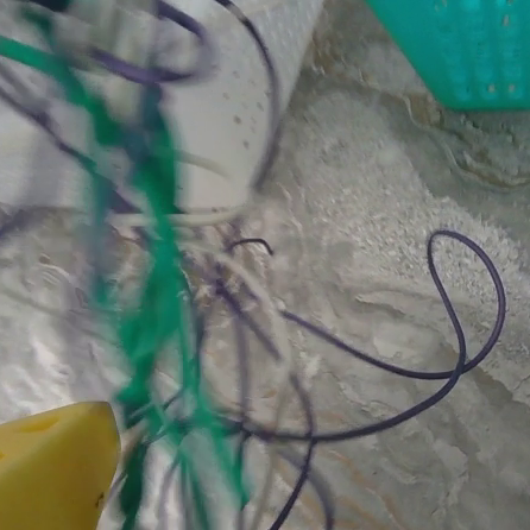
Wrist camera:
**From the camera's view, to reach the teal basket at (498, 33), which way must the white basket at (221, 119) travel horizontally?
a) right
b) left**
a) right

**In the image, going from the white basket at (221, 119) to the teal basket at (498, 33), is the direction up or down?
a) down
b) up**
b) up

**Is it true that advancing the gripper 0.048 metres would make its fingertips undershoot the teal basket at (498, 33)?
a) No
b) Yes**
b) Yes

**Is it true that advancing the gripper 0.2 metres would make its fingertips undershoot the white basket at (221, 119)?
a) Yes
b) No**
b) No

